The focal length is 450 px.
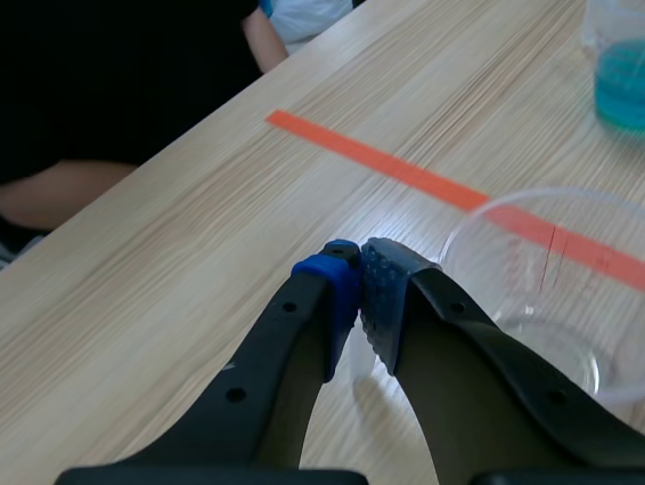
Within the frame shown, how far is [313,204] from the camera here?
0.345 meters

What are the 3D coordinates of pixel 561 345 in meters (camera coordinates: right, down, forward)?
(0.128, 0.055, 0.238)

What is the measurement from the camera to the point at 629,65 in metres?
0.288

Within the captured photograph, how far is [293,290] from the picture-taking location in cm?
9.3

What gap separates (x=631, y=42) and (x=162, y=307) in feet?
1.194

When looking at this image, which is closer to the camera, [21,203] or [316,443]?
[316,443]

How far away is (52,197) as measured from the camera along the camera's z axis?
476 mm

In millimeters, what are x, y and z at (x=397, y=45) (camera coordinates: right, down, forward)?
(78, -206, 464)

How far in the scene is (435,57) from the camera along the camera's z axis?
1.428 feet

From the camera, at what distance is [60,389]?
0.292 meters

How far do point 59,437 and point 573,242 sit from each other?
0.336m

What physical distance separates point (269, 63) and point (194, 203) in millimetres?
376

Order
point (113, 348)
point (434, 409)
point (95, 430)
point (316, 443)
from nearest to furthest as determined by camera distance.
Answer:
point (434, 409)
point (316, 443)
point (95, 430)
point (113, 348)

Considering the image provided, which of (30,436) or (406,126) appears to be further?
(406,126)

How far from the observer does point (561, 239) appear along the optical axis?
278 millimetres

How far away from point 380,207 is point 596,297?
14.8 centimetres

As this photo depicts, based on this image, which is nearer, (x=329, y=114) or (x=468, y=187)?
(x=468, y=187)

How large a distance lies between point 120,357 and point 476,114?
12.89 inches

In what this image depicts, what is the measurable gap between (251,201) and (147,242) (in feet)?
0.293

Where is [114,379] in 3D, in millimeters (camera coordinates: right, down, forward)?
(-134, 88, 288)

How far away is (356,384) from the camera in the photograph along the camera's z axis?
251 mm

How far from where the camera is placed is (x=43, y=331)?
0.326 metres

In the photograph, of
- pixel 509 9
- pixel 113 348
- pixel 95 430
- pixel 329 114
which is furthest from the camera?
pixel 509 9
